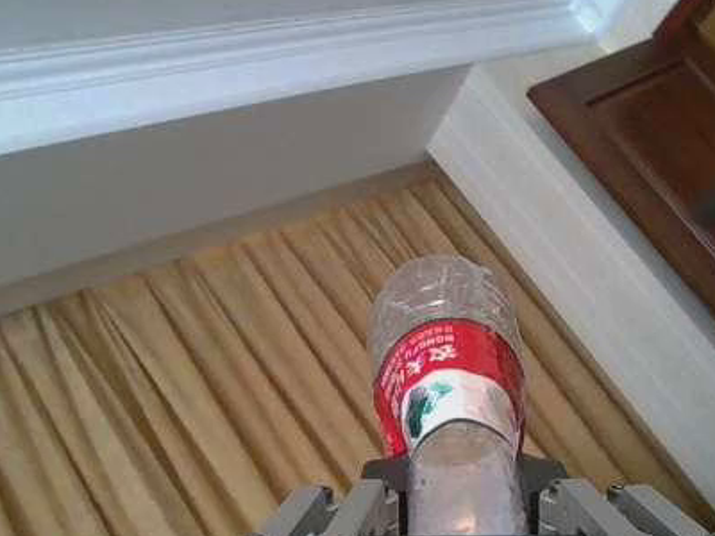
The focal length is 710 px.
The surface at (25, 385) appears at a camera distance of 2.14 metres.
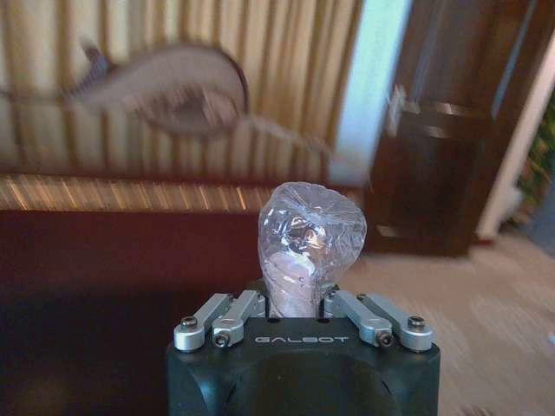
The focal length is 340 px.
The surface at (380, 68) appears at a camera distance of 1.96 metres.
